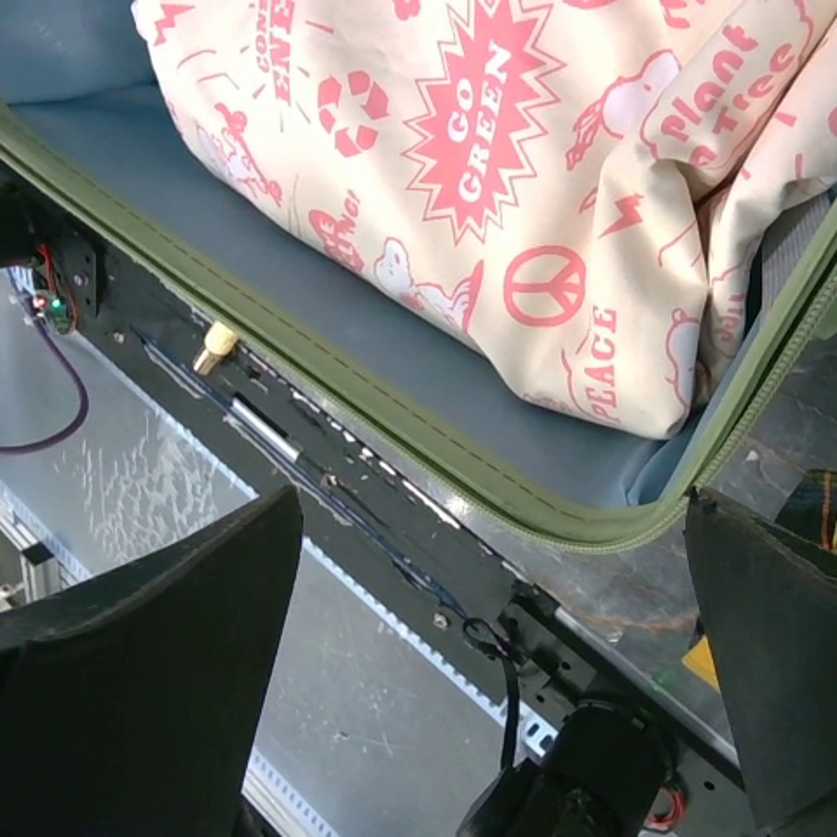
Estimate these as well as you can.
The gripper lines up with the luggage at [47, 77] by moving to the left.
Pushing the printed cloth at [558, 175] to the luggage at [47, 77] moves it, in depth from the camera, farther
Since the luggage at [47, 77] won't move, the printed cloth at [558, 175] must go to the left in the image to meet it.
